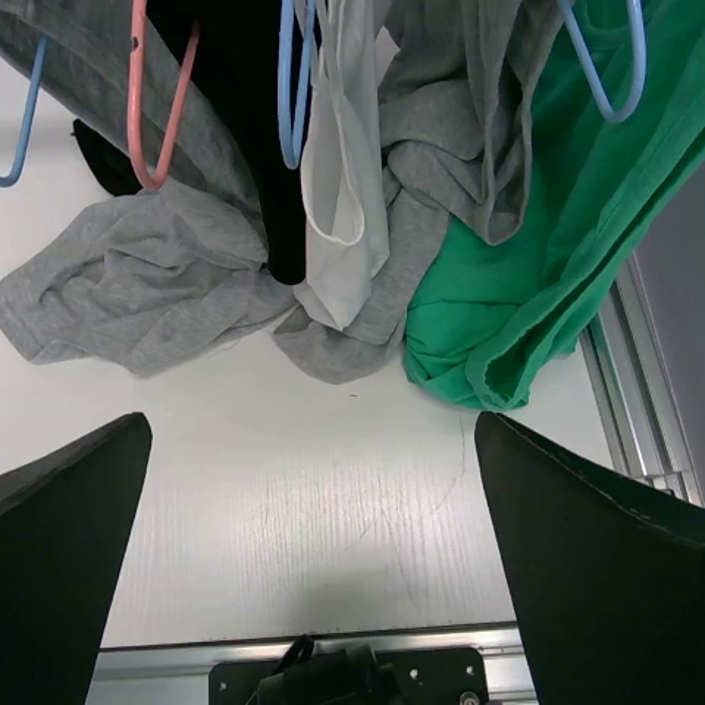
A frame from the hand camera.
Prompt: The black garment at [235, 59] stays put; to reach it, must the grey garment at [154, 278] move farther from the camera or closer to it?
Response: closer

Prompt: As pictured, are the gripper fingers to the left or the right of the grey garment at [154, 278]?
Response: right

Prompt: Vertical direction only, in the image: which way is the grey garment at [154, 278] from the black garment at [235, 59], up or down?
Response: down

